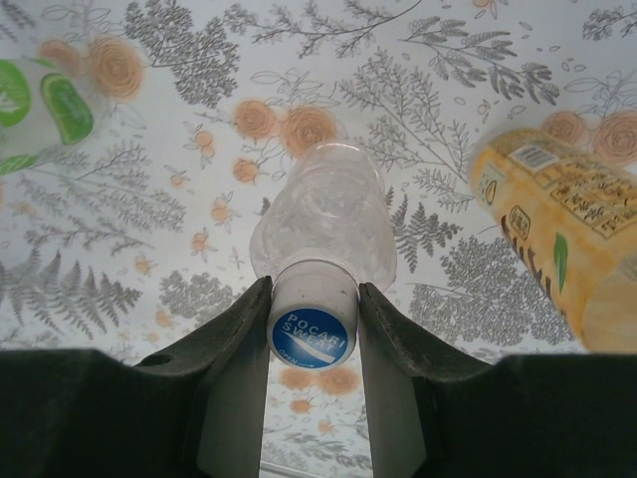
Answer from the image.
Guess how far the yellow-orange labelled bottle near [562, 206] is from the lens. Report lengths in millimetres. It's about 159 millimetres away.
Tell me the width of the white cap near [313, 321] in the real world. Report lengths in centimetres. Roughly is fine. Roughly 3 centimetres.
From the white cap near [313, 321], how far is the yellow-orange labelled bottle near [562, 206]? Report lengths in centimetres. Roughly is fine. Roughly 12 centimetres.
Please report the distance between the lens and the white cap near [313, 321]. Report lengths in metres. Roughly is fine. About 0.11 metres from the camera.
